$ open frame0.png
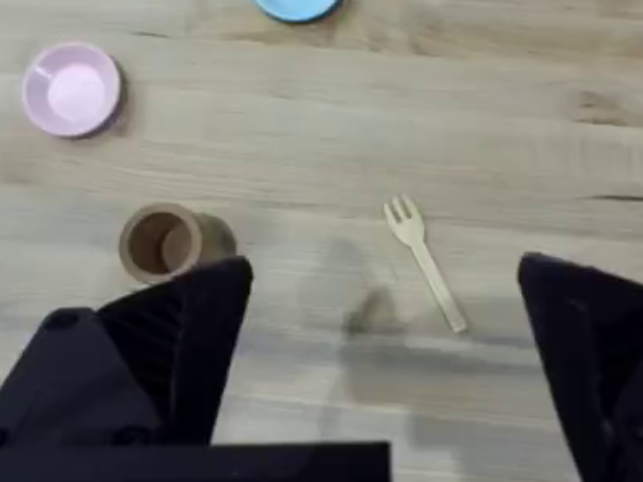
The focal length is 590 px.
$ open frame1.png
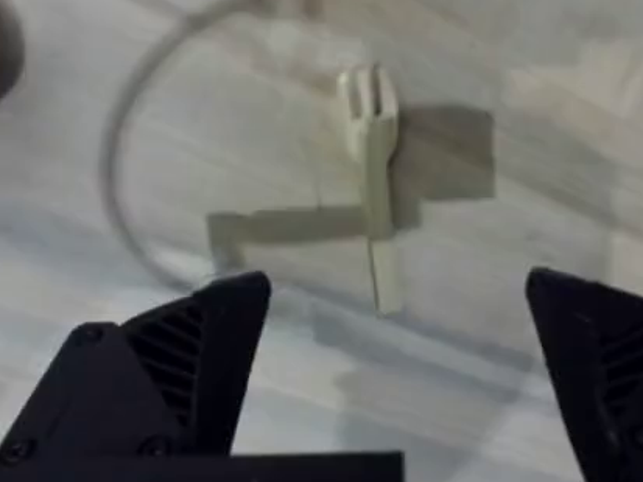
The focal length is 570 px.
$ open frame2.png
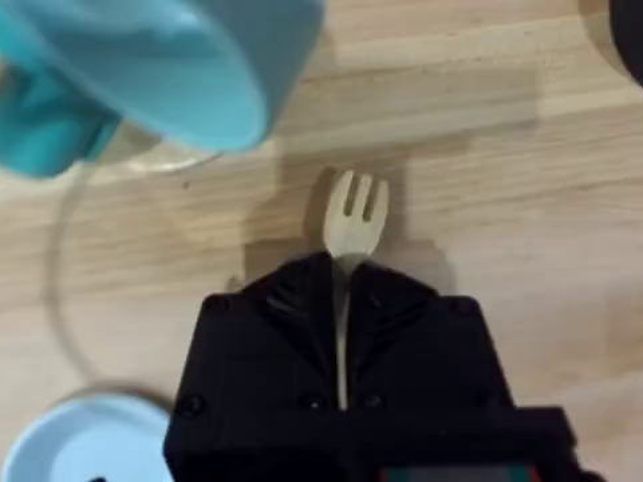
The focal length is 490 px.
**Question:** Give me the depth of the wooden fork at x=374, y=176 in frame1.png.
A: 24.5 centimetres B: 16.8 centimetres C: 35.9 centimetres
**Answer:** A

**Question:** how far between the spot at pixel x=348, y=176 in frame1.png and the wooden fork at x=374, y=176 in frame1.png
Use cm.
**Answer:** 1.2 centimetres.

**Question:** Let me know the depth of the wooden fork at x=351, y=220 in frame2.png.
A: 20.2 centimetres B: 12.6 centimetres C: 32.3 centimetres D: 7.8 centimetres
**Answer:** A

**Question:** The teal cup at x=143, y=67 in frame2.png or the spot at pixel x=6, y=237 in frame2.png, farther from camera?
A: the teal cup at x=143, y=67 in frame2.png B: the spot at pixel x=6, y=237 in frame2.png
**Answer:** B

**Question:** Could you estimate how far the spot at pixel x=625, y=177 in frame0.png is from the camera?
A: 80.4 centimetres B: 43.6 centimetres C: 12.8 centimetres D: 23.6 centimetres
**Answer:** B

